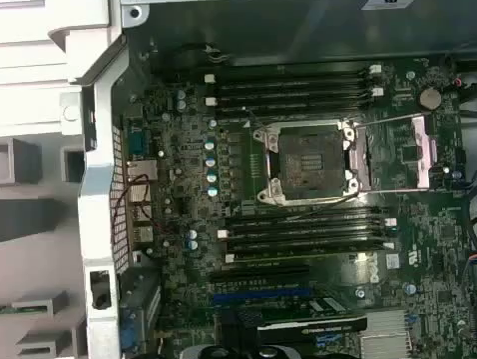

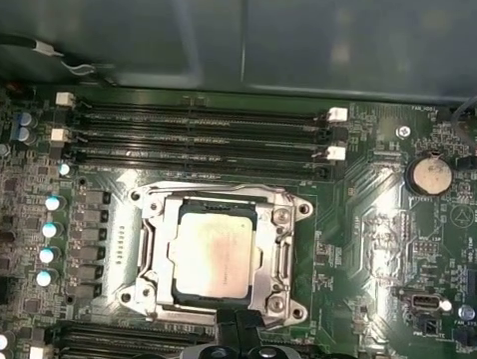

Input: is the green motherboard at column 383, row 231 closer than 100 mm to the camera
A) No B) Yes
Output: A)
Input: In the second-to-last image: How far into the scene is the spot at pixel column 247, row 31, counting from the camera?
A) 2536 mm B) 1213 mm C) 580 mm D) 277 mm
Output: D)
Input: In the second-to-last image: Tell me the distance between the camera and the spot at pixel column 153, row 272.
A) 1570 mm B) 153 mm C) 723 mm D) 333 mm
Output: D)
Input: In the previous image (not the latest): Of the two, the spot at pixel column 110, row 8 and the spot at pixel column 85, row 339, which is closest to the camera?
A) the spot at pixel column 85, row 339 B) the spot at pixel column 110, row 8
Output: B)
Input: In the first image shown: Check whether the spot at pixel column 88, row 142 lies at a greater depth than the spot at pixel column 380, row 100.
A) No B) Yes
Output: A)
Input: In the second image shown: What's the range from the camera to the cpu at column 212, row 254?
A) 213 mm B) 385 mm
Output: A)
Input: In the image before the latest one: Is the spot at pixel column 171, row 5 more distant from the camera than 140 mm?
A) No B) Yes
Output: B)
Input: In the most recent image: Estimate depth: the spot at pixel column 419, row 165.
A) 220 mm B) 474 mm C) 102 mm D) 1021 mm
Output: A)
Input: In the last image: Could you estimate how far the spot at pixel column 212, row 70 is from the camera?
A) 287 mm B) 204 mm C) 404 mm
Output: B)
